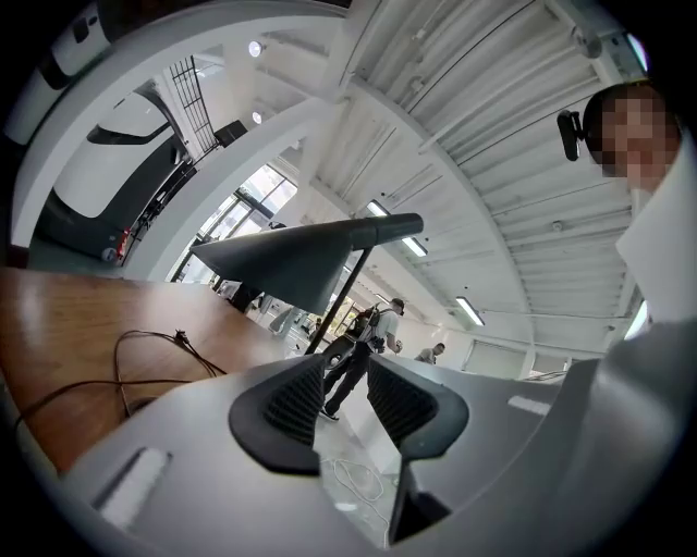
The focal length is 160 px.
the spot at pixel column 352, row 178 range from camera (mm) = 2413
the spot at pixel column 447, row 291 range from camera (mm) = 3590
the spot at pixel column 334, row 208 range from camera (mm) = 3014
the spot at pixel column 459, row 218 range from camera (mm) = 1909
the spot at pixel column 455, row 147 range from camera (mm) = 1212
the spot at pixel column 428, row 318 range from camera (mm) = 5455
